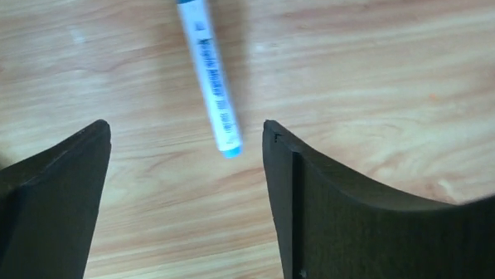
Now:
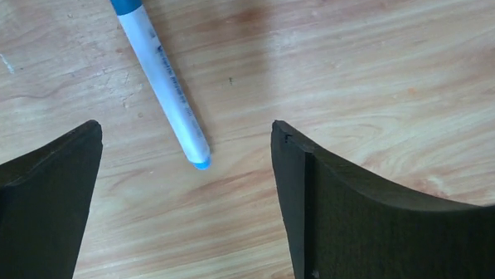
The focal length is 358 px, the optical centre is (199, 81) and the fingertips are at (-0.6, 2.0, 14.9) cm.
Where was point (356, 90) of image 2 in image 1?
[385, 92]
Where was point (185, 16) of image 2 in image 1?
[245, 9]
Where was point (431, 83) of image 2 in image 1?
[449, 91]
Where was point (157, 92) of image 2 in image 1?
[200, 80]
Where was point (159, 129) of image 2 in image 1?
[204, 113]
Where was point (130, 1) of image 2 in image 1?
out of view
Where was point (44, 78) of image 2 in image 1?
[108, 53]
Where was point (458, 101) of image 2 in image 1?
[471, 110]
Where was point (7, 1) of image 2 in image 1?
out of view
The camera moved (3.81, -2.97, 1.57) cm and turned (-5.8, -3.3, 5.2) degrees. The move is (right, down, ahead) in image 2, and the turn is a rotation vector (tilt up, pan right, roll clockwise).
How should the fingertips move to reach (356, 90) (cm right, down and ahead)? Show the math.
Match in image 1: (385, 92)
Lens distortion: small
Corrected for the turn = (385, 92) rotated by (5.8, 3.3, -5.2) degrees = (411, 37)
Shift in x = 411 - 356 = 55 px
Pixels from centre = 411 - 199 = 212 px
Depth = (focal length · move right - pixels from centre · move ahead) / shift = (358 · 3.81 - 212 · 1.57) / 55 = (1363.98 - 332.84) / 55 = 1031.14 / 55 = 18.7 cm
Right of the camera = (x - centre x) · depth / focal length = (356 - 199) · 18.7 / 358 = 8.2 cm
Down from the camera = (y - centre y) · depth / focal length = (90 - 81) · 18.7 / 358 = 0.5 cm
Offset = (right, down, depth) - fingertips = (8.2, 0.5, 18.7) - (-0.6, 2.0, 14.9) = (8.8, -1.5, 3.8) cm
Would closing now pinch that exact spot? no
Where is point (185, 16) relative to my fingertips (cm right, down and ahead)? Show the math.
Match in image 1: (245, 9)
Lens distortion: small
Corrected for the turn = (245, 9) rotated by (5.8, 3.3, -5.2) degrees = (259, -35)
Shift in x = 259 - 185 = 74 px
Pixels from centre = 259 - 199 = 60 px
Depth = (focal length · move right - pixels from centre · move ahead) / shift = (358 · 3.81 - 60 · 1.57) / 74 = (1363.98 - 94.2) / 74 = 1269.78 / 74 = 17.2 cm
Right of the camera = (x - centre x) · depth / focal length = (185 - 199) · 17.2 / 358 = -0.7 cm
Down from the camera = (y - centre y) · depth / focal length = (16 - 81) · 17.2 / 358 = -3.1 cm
Offset = (right, down, depth) - fingertips = (-0.7, -3.1, 17.2) - (-0.6, 2.0, 14.9) = (-0.1, -5.1, 2.3) cm
Would closing now pinch that exact spot? no
